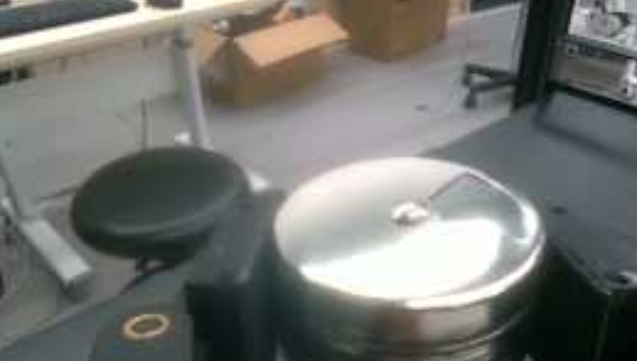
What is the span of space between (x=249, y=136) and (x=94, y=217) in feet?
4.003

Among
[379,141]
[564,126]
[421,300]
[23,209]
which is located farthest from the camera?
[379,141]

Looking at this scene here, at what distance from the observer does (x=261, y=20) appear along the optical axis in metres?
2.231

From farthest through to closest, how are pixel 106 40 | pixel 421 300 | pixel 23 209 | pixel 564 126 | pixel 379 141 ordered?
pixel 379 141
pixel 23 209
pixel 106 40
pixel 564 126
pixel 421 300

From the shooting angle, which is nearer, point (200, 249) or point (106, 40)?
point (200, 249)

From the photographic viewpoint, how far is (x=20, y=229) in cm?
150.4

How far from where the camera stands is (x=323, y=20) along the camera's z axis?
230.1 cm

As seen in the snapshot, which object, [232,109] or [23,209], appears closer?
[23,209]

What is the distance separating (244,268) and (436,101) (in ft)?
7.708

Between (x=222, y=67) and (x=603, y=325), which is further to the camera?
(x=222, y=67)

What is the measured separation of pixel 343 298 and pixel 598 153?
0.827 feet

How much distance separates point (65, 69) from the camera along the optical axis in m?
1.566

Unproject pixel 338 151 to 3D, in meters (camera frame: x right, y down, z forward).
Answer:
(0.075, -0.105, 1.982)

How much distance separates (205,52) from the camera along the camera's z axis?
2150 millimetres

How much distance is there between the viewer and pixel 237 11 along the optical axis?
1280 mm

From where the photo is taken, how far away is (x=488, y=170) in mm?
259

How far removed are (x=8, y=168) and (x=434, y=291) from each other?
64.14 inches

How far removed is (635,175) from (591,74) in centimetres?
262.2

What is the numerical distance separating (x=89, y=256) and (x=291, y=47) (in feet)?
3.765

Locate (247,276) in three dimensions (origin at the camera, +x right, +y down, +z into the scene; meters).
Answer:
(-0.010, 0.013, 0.073)

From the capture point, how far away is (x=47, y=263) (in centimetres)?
140.3

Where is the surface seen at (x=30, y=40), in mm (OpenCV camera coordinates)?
(-544, -264, 1055)

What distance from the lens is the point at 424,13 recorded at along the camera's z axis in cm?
271.0
